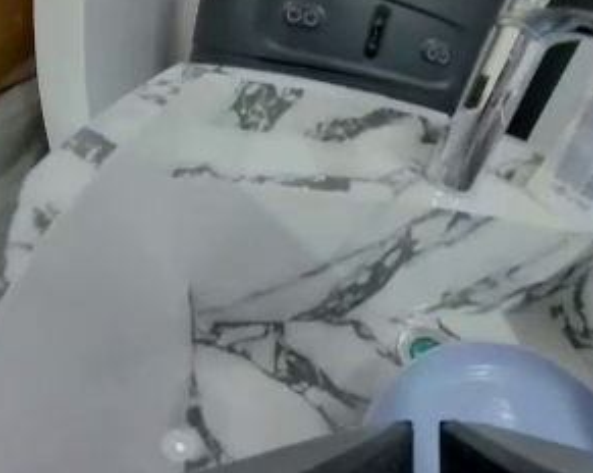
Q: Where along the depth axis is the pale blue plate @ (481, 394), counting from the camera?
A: The camera sees the pale blue plate @ (481, 394) at a depth of 19.8 centimetres.
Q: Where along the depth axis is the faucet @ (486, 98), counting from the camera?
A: The camera sees the faucet @ (486, 98) at a depth of 17.5 centimetres.
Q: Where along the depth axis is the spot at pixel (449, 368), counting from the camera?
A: The camera sees the spot at pixel (449, 368) at a depth of 20.7 centimetres.
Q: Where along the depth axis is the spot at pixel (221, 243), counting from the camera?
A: The camera sees the spot at pixel (221, 243) at a depth of 21.5 centimetres.
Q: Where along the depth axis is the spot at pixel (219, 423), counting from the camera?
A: The camera sees the spot at pixel (219, 423) at a depth of 19.8 centimetres.
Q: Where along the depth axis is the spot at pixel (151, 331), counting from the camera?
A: The camera sees the spot at pixel (151, 331) at a depth of 23.3 centimetres.
